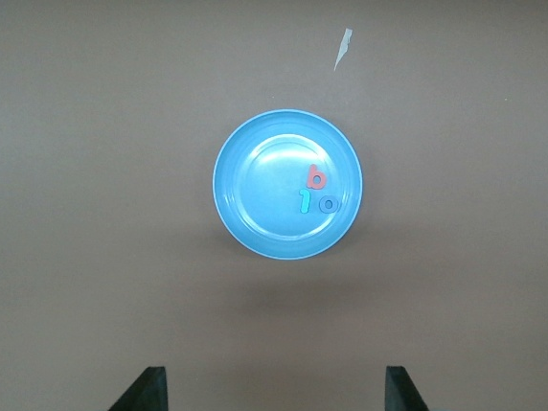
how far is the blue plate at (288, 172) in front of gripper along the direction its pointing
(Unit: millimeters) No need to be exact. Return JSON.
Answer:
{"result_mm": 356}
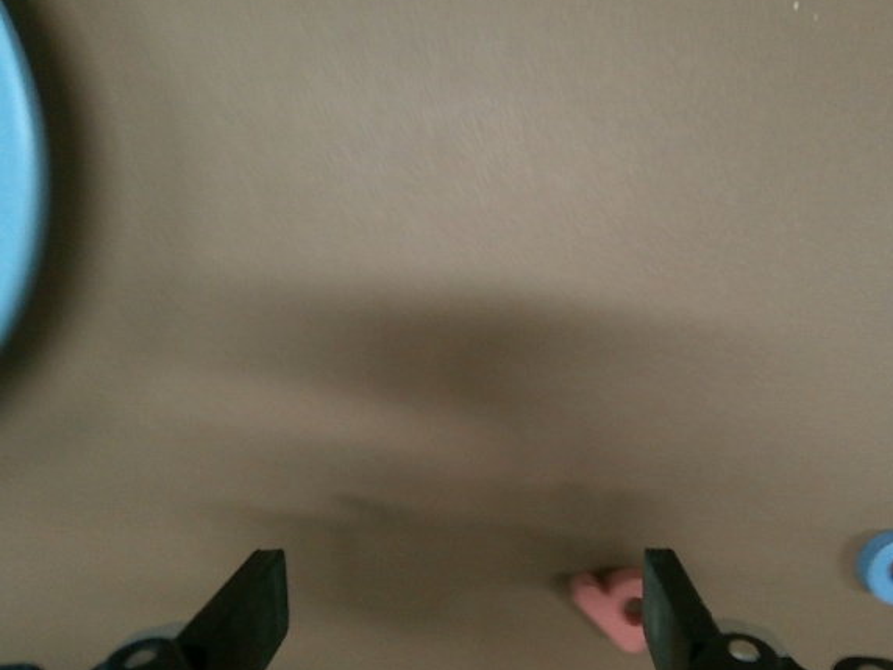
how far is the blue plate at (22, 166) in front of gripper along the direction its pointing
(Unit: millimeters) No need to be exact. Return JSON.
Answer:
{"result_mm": 10}
